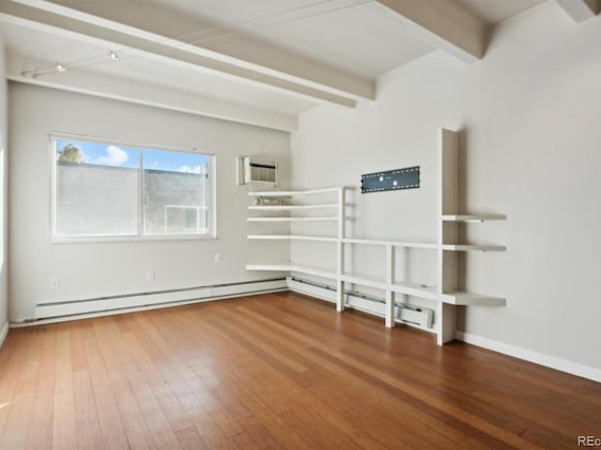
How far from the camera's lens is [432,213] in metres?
3.42

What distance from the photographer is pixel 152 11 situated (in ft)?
8.52

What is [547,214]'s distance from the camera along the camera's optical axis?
2588 mm

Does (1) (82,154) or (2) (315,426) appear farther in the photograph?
(1) (82,154)

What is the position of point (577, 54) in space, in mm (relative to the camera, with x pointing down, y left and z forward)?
(-1254, -2031, 2427)

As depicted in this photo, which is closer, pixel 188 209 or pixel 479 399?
pixel 479 399

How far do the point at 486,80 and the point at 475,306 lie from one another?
80.5 inches

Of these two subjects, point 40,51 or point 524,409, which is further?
point 40,51

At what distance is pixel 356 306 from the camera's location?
13.9 ft

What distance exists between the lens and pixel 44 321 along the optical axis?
3.75 metres

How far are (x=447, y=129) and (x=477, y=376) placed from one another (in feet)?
7.03

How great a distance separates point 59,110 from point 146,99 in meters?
0.91

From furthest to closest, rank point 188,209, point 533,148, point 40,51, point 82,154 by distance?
point 188,209 → point 82,154 → point 40,51 → point 533,148

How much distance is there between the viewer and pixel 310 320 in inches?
151

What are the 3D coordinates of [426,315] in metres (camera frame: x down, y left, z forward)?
(0.91, -1.27, 3.36)

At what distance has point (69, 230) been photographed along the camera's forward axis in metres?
3.97

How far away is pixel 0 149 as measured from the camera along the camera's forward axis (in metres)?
3.07

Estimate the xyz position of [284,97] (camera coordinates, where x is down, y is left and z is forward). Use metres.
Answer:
(-1.72, 0.22, 4.56)

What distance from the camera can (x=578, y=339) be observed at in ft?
7.99

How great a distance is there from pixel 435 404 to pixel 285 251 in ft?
12.2

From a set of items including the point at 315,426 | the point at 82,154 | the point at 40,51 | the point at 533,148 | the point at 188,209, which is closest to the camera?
the point at 315,426

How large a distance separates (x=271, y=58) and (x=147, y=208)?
2537 millimetres

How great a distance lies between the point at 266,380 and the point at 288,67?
2842 mm
